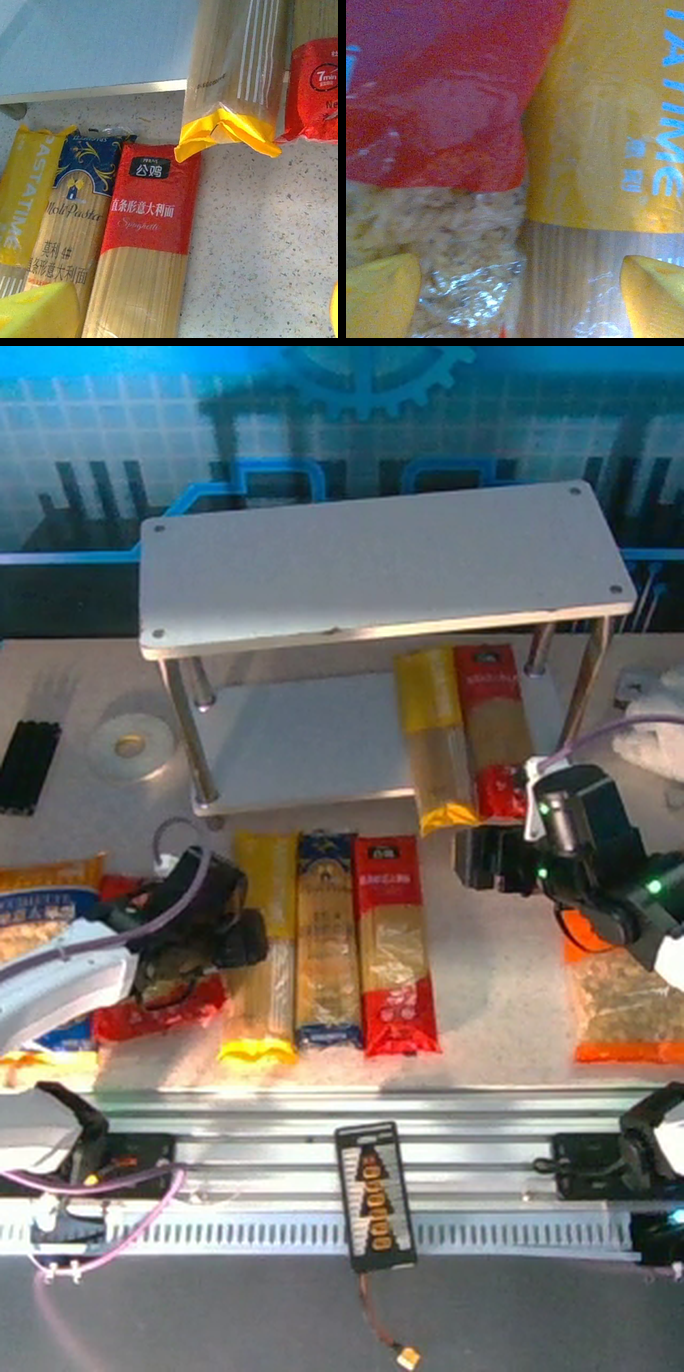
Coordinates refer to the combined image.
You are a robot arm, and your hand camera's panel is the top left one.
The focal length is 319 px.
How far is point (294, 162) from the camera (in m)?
0.29
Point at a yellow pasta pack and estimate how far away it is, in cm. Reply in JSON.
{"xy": [238, 63], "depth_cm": 22.3}
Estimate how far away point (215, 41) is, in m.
0.24
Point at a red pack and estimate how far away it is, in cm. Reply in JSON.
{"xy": [145, 249], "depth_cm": 27.4}
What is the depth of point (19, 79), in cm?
33.4
